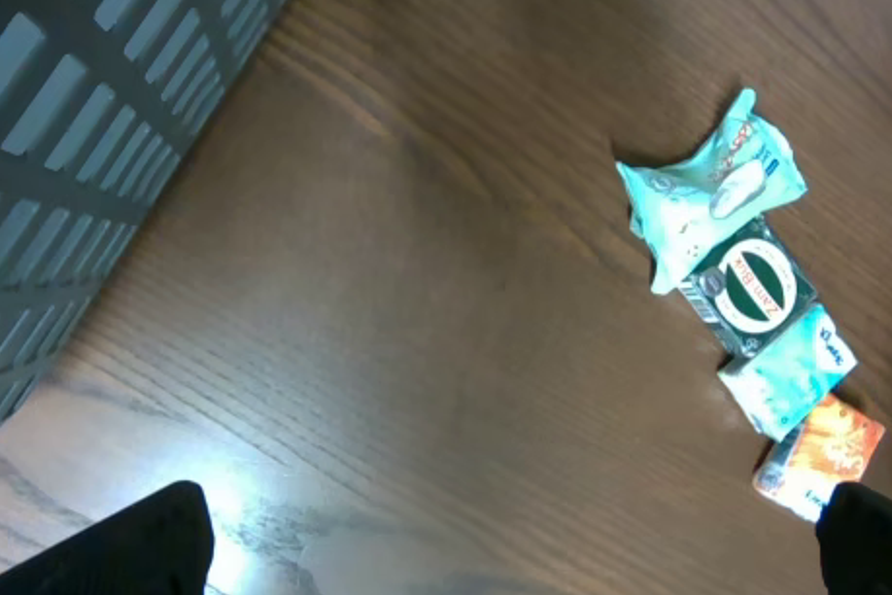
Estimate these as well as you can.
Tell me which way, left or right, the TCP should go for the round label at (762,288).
right
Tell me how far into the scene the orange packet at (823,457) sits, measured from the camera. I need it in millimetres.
382
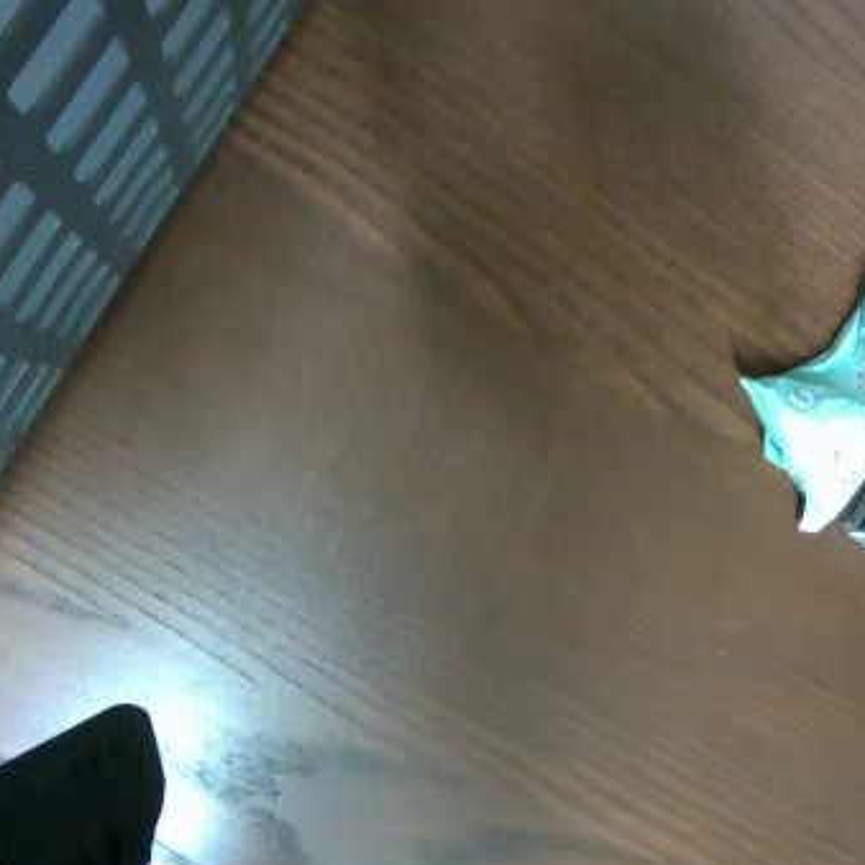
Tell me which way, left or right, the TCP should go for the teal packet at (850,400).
right
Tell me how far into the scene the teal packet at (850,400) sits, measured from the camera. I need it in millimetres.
364
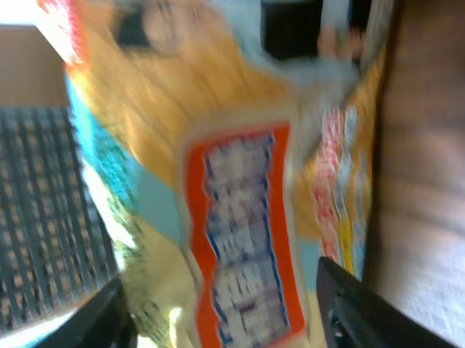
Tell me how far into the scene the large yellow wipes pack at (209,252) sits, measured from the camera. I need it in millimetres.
91
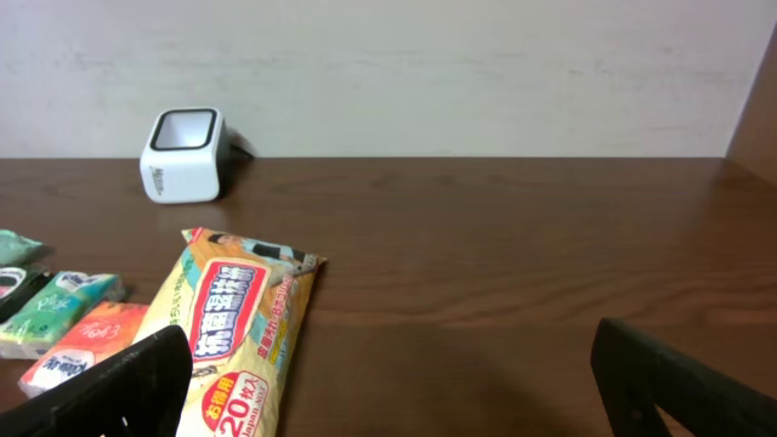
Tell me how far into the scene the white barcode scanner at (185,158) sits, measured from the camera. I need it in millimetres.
463
